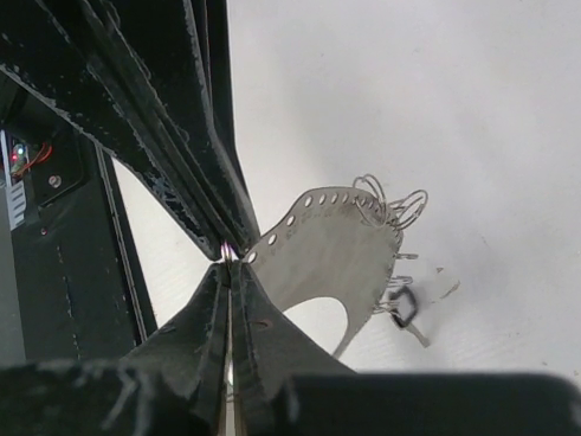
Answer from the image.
Query: Give the 3D distance separating the spot at pixel (123,38) and the spot at pixel (140,320). Reply in plain English.
Result: ~39.3 cm
Query: Check which of the spot at pixel (113,260) and the spot at pixel (406,151) is farther from the camera. Reply in plain English.
Result: The spot at pixel (113,260) is further away.
Query: what depth is the spot at pixel (140,320) at
Reply in plain English.
Result: The spot at pixel (140,320) sits about 45.6 cm away.
Query: Quick check: how far is the spot at pixel (406,151) from the spot at pixel (250,128)? Reply in plain English.
Result: ~14.5 cm
Query: Is the distance from the camera to the spot at pixel (250,128) smaller than the distance from the camera to the spot at pixel (438,324)? Return a boolean.
Result: False
Query: how far away is the spot at pixel (423,218) from the camera in this shot
Reply in plain English.
Result: Around 39.5 cm.
Query: Depth to the spot at pixel (123,38), please. Reply in plain English.
Result: 10.0 cm or so.
Query: Measure the spot at pixel (113,260) to the spot at pixel (423,218), straight line. Reply in plain English.
Result: The distance is about 28.8 cm.
